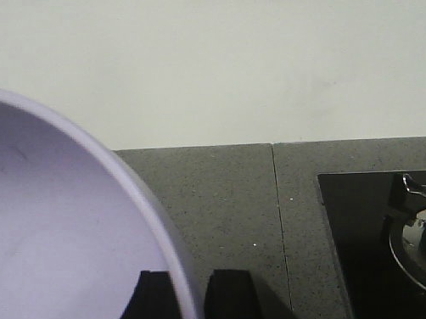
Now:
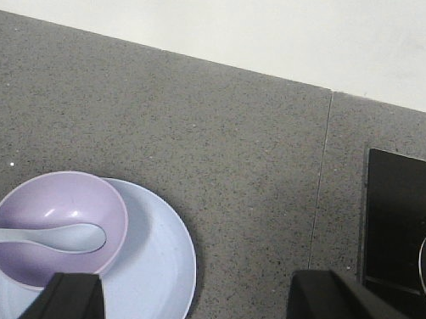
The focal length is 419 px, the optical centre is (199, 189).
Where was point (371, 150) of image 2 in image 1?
[319, 176]
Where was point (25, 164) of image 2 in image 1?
out of view
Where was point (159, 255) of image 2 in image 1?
hidden
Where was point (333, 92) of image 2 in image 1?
[272, 144]
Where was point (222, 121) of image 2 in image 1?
[180, 187]
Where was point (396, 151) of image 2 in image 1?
[342, 171]
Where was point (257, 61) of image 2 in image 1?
[200, 136]
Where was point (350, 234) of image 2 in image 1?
[320, 245]
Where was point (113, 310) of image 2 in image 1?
out of view
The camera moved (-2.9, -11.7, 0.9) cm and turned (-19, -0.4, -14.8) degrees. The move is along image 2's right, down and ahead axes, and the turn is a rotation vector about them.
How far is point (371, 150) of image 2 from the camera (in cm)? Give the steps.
Same point in image 1: (319, 176)
Lens distortion: small
Without the rotation = (319, 176) rotated by (19, 0.4, 14.8) degrees = (347, 66)
Disparity in y = 66 - 150 = -84 px
Pixels from centre = 66 - 189 = -123 px
Depth = (focal length · move down - pixels from centre · move ahead) / disparity = (419 · (-11.7) - (-123) · 0.9) / (-84) = (-4902.3 - (-110.7)) / (-84) = -4791.6 / (-84) = 57.0 cm
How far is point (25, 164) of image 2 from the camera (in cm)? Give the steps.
Same point in image 1: out of view, so can't triangulate
Estimated depth ≈ 51.9 cm
